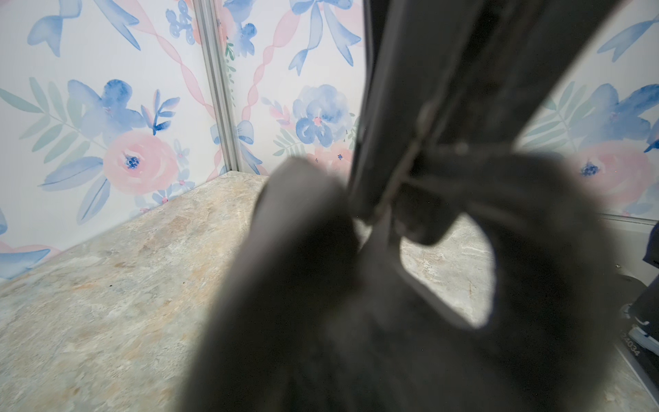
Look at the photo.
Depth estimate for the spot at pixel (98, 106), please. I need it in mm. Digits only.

394

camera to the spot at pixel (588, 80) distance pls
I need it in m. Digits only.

0.377

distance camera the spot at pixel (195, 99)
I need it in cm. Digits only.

56.3

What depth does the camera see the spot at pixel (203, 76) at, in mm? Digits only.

576

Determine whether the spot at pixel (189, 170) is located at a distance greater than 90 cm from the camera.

No

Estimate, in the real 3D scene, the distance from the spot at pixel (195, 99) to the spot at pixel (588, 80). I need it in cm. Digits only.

77.3

